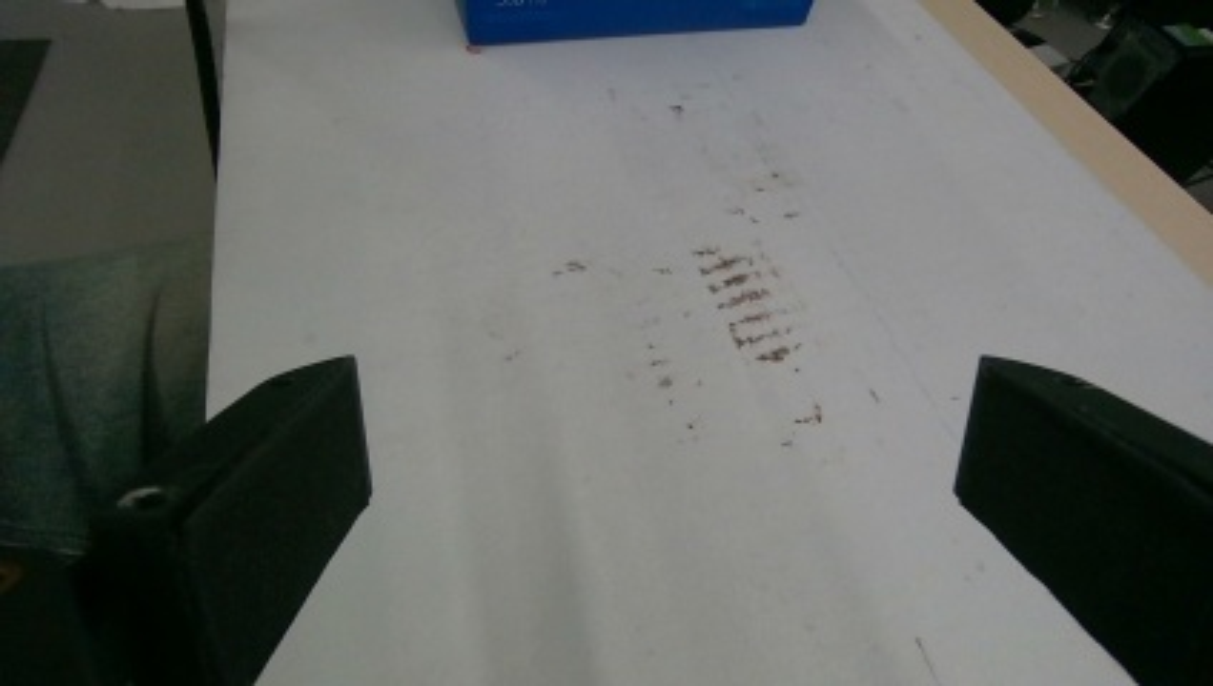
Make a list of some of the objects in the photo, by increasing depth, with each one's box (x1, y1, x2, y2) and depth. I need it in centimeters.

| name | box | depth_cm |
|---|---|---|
| black electronic device | [0, 357, 372, 686] | 6.7 |
| black electronic device | [956, 357, 1213, 686] | 8.5 |
| black electronic device | [1076, 14, 1213, 183] | 120.1 |

